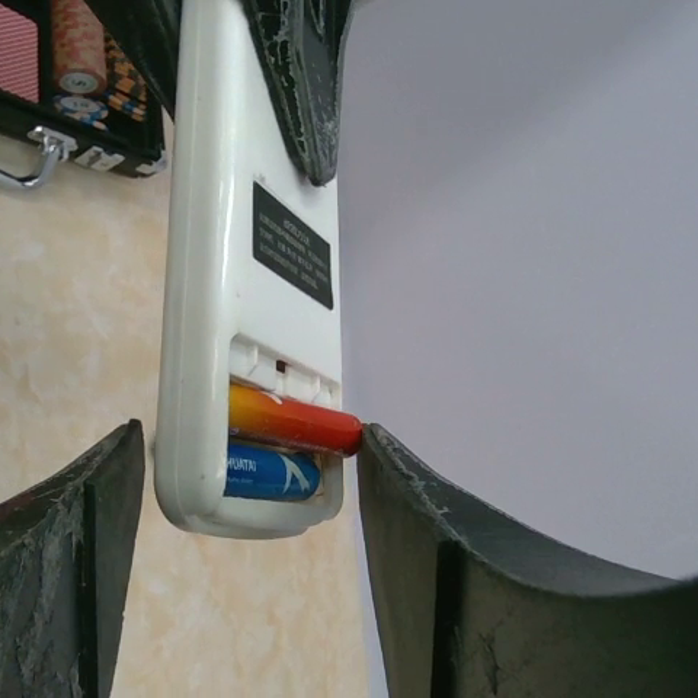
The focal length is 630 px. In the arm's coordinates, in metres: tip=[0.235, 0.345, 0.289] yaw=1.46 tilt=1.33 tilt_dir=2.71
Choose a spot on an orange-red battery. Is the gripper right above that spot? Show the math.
Orange-red battery: at (275, 420)
Where the gripper would land: (248, 439)
Offset right in the picture ≈ -0.017 m, after correcting for the viewing angle (in raw pixels, the point is right of the landing spot)
Offset up in the picture ≈ -0.001 m
Picture right, in the arm's axes = (cos(yaw), sin(yaw)) = (cos(1.46), sin(1.46)) = (0.111, 0.994)
Picture up, in the arm's axes = (-sin(yaw), cos(yaw)) = (-0.994, 0.111)
Move = offset right × picture right + offset up × picture up = -0.017 × (0.111, 0.994) + (-0.001) × (-0.994, 0.111) = (-0.001, -0.017) m
New position = tip + move = (0.235, 0.345) + (-0.001, -0.017) = (0.234, 0.328) m
Distance to move = √((-0.001)² + (-0.017)²) = 0.017 m
Lined up (within 0.02 m)? 0.017 < 0.02, so yes
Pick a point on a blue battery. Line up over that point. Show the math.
Blue battery: at (275, 476)
Where the gripper would land: (248, 439)
Offset right in the picture ≈ -0.014 m, after correcting for the viewing angle (in raw pixels, the point is right of the landing spot)
Offset up in the picture ≈ -0.012 m
Picture right, in the arm's axes = (cos(yaw), sin(yaw)) = (cos(1.46), sin(1.46)) = (0.111, 0.994)
Picture up, in the arm's axes = (-sin(yaw), cos(yaw)) = (-0.994, 0.111)
Move = offset right × picture right + offset up × picture up = -0.014 × (0.111, 0.994) + (-0.012) × (-0.994, 0.111) = (0.010, -0.015) m
New position = tip + move = (0.235, 0.345) + (0.010, -0.015) = (0.245, 0.330) m
Distance to move = √(0.010² + (-0.015)²) = 0.018 m
Lined up to begin with (within 0.02 m)? 0.018 < 0.02, so yes
